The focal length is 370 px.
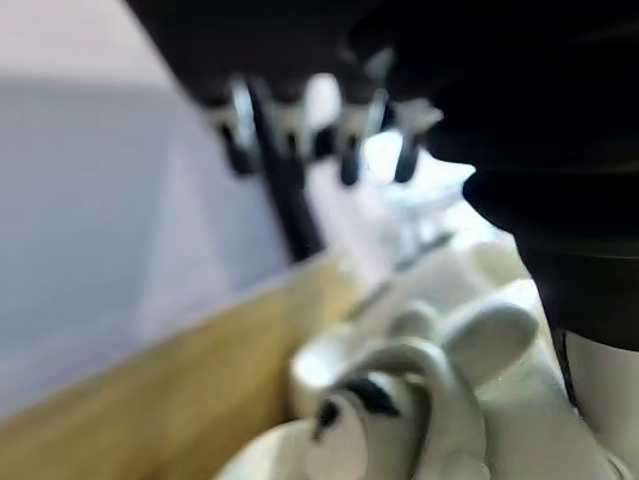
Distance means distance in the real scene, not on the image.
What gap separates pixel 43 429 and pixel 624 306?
22.7 cm

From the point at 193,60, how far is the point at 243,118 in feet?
0.129

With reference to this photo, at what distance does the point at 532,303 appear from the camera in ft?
0.515

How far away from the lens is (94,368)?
0.227 meters

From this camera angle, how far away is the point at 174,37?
88mm

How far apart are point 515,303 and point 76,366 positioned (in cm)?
23.8

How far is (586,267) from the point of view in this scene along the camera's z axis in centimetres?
8.6

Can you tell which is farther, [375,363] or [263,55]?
[375,363]

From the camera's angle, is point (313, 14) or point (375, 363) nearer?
point (313, 14)

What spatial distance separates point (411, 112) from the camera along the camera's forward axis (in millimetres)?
157

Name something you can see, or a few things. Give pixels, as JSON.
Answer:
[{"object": "cream slipper", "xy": [425, 418]}]

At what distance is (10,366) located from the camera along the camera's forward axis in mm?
197

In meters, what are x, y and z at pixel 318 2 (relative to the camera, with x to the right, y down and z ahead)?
(0.000, -0.045, 0.073)

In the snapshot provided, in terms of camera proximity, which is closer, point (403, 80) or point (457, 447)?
point (403, 80)

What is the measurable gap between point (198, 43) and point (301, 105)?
0.041 m

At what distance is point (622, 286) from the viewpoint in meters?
0.083

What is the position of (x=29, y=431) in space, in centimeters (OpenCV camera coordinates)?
(-12.8, 8.5, 16.9)

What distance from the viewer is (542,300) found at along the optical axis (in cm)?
10.7
